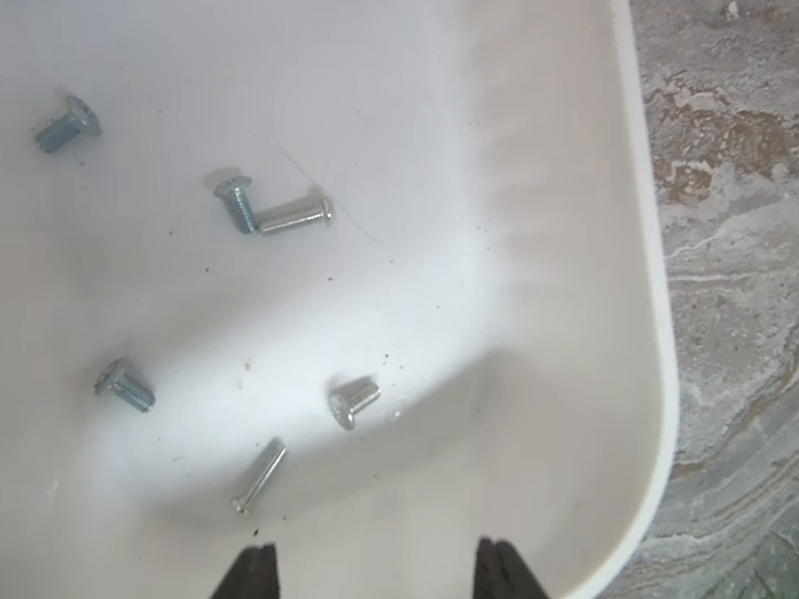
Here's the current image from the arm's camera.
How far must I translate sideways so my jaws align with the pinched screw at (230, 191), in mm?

44 mm left.

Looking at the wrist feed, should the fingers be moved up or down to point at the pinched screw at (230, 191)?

Up.

